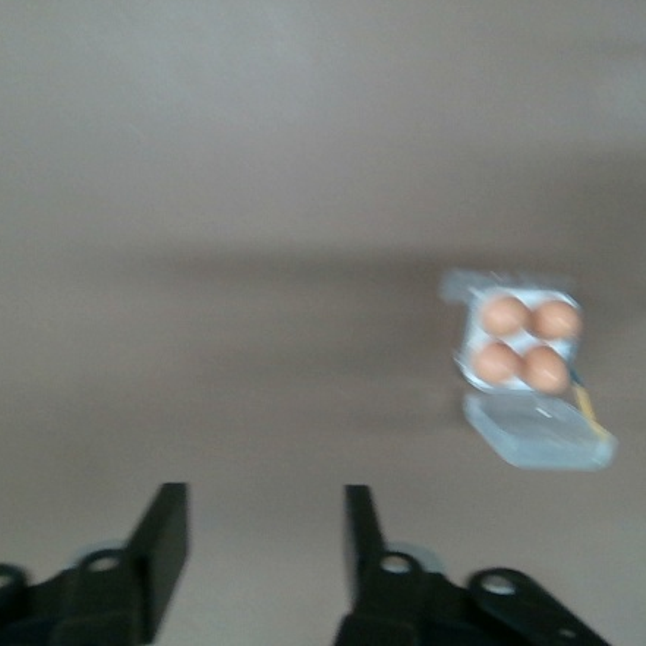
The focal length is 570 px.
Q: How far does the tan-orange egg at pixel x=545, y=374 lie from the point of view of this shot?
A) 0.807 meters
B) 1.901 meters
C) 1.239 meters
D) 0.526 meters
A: D
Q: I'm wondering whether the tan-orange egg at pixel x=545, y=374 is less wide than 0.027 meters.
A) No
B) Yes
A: A
